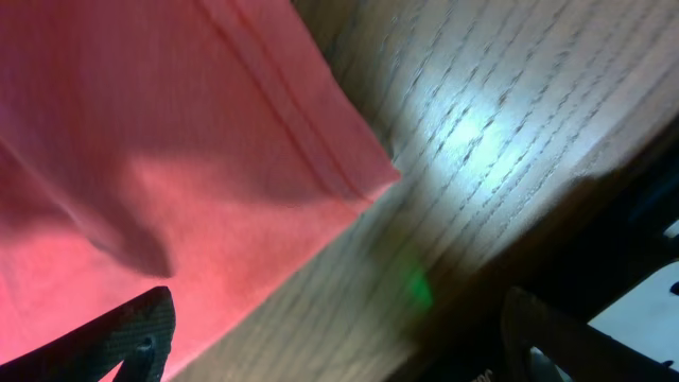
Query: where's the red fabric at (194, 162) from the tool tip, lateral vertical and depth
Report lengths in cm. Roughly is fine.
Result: Left: 4 cm; up: 4 cm; forward: 2 cm
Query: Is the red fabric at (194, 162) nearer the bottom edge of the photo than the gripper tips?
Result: No
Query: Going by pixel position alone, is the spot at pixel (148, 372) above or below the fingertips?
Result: Below
